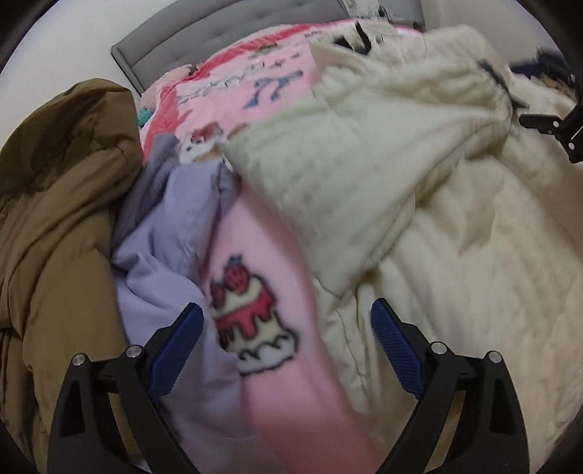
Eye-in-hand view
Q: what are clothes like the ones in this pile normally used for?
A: they're worn to cover the body and keep warm.
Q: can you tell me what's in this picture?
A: a pile of rumpled clothes and fabric lies on a patterned cloth, with dark gripper fingers showing at the edges.
Q: is the camera less than 33 cm away from the spot at [189, 94]
A: no
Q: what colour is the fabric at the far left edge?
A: dark brown, kind of olive
Q: What's the depth of the spot at [413, 92] in this frame? Reply in plain English.
A: The z-distance from the camera to the spot at [413, 92] is 18.0 cm.
